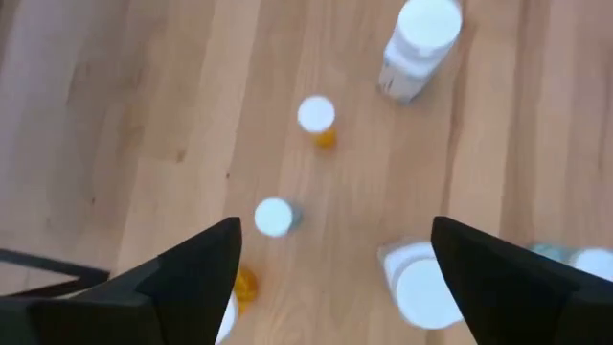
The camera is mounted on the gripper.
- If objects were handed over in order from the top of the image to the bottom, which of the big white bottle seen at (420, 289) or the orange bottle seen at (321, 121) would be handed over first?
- The orange bottle
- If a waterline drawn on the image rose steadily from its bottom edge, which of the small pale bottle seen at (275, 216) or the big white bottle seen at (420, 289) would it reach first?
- The big white bottle
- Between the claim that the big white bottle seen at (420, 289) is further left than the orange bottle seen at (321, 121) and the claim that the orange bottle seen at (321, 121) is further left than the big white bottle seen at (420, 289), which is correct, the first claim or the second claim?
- The second claim
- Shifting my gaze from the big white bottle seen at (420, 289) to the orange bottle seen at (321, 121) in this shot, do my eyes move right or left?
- Left
